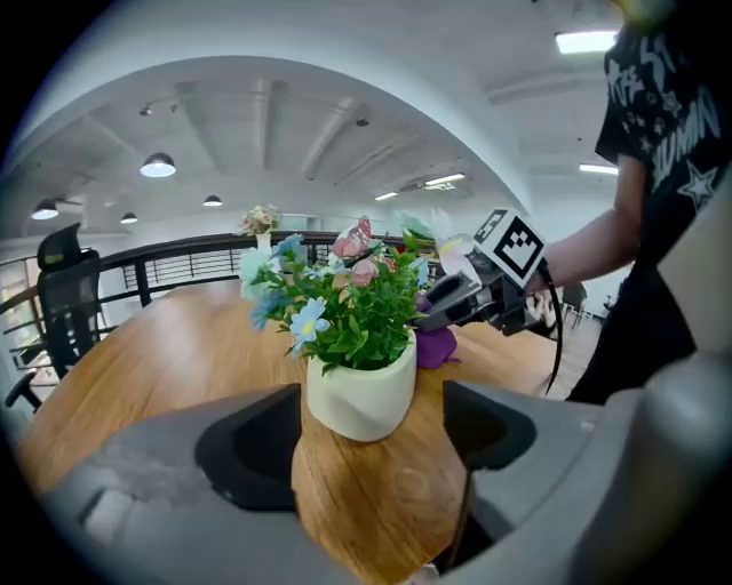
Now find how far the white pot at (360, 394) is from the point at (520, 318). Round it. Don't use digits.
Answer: twenty-three centimetres
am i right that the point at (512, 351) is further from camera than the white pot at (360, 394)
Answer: yes
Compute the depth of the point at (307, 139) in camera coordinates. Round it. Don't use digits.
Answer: three hundred eighteen centimetres
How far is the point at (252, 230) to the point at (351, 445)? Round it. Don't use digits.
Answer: seventy-one centimetres
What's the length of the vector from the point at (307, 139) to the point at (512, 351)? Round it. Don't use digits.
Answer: five hundred seventeen centimetres
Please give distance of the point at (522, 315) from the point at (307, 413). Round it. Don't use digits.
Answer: twenty-nine centimetres
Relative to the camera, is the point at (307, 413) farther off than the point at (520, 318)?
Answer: no
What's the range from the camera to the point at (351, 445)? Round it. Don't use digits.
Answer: thirteen centimetres
